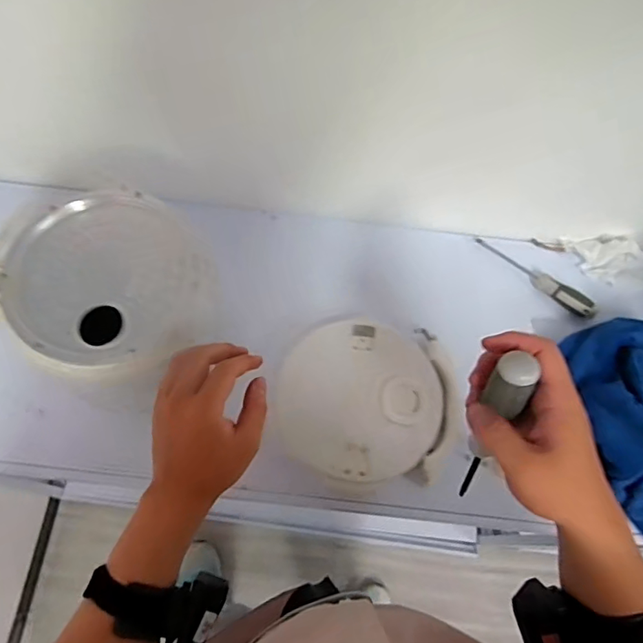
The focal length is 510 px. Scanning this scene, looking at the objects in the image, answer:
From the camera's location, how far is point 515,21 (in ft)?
2.33

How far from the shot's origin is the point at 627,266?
0.75 meters

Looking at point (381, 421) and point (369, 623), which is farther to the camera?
point (381, 421)

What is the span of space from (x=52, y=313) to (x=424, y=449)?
17.00 inches

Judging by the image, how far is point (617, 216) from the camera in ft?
2.52

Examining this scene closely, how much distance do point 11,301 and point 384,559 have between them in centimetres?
125.8

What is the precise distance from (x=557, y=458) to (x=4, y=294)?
48.3 centimetres

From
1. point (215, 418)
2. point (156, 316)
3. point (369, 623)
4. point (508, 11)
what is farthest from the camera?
point (508, 11)

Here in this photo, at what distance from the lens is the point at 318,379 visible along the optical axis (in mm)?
627

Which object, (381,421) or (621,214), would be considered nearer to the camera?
(381,421)

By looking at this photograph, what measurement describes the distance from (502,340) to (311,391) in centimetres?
29.5

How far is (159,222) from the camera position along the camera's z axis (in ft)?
1.72

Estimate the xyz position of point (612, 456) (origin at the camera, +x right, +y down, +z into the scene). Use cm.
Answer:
(34.0, 15.9, 59.9)

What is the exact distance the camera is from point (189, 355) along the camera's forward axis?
0.43 m

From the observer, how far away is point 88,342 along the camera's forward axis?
466mm

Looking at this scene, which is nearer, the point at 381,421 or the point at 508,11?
the point at 381,421

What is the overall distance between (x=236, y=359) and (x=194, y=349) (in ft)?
0.12

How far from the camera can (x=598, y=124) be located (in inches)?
28.55

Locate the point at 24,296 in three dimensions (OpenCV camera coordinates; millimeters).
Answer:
(-278, -22, 474)

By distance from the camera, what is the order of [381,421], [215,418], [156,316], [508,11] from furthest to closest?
[508,11]
[381,421]
[156,316]
[215,418]

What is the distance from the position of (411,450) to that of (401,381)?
3.35 inches

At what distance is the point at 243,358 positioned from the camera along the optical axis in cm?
44.2

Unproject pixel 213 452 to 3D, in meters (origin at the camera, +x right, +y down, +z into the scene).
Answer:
(-0.088, 0.108, 0.413)
